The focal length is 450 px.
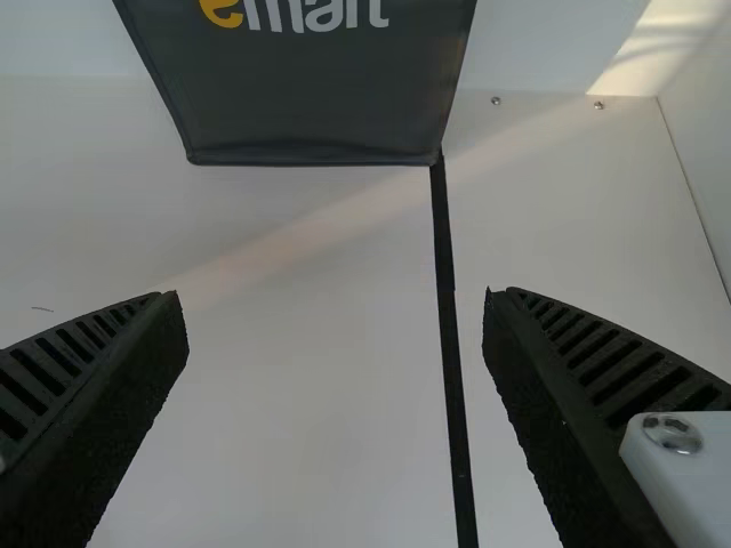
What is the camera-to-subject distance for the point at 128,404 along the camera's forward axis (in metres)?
0.086

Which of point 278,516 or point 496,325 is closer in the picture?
point 496,325

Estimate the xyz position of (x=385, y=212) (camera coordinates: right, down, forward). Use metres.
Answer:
(0.021, -0.068, 0.508)

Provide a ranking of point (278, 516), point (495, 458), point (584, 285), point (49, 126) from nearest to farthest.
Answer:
point (278, 516) → point (495, 458) → point (584, 285) → point (49, 126)

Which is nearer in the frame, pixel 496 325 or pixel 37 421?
pixel 37 421

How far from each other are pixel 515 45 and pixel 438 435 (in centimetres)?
45.8

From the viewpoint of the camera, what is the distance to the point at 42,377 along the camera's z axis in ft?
0.259

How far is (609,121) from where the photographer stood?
58.5cm

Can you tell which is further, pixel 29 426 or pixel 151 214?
pixel 151 214

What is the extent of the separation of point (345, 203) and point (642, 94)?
442mm

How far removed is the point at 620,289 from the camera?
18.96 inches

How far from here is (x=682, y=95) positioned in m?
0.561

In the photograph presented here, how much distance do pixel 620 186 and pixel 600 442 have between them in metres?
0.561

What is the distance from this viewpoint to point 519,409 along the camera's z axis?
0.093m

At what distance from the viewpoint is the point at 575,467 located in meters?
0.070

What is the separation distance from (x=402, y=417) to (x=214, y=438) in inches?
6.73

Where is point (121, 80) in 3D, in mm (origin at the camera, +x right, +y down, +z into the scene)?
(-317, -250, 575)

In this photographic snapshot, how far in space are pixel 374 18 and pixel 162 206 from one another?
302 mm

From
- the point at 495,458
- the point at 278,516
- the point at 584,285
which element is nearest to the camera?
the point at 278,516

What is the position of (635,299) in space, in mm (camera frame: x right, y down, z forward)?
(289, 28, 478)

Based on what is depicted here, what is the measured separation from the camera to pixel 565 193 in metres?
0.532

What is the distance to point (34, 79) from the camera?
0.568 metres

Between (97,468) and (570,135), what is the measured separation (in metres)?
0.620
